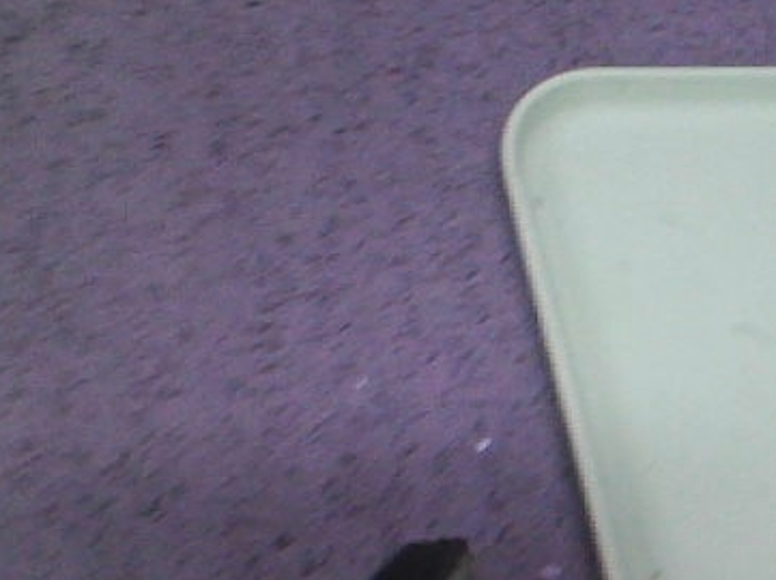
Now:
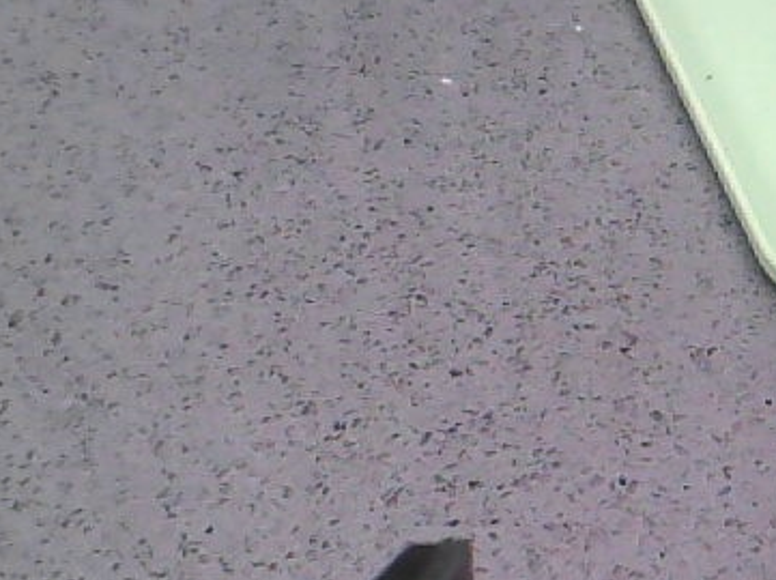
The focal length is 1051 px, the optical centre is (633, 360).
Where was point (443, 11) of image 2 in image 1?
[282, 396]
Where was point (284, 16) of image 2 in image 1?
[29, 378]
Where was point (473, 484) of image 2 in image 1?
out of view
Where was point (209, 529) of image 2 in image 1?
out of view
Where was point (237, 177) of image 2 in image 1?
out of view
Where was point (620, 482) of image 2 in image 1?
out of view
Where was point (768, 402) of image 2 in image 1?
out of view
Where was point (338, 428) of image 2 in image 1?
out of view
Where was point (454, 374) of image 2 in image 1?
out of view
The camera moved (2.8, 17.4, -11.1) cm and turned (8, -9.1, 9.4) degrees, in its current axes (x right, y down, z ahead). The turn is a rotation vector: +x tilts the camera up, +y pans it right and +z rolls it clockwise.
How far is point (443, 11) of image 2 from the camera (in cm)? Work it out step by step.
In image 1: (282, 396)
Lens distortion: small
Corrected for the turn = (282, 396) rotated by (-8, 9.1, -9.4) degrees = (477, 583)
Disparity in y = 583 - 11 = 572 px
Pixels from centre = 583 - 360 = 223 px
Depth = (focal length * move down - pixels from centre * move ahead) / disparity = (1051 * 17.4 - 223 * (-11.1)) / 572 = (18287.4 - (-2475.3)) / 572 = 20762.7 / 572 = 36.3 cm
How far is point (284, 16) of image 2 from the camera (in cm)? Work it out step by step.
In image 1: (29, 378)
Lens distortion: small
Corrected for the turn = (29, 378) rotated by (-8, 9.1, -9.4) degrees = (247, 599)
Disparity in y = 599 - 16 = 583 px
Pixels from centre = 599 - 360 = 239 px
Depth = (focal length * move down - pixels from centre * move ahead) / disparity = (1051 * 17.4 - 239 * (-11.1)) / 583 = (18287.4 - (-2652.9)) / 583 = 20940.3 / 583 = 35.9 cm
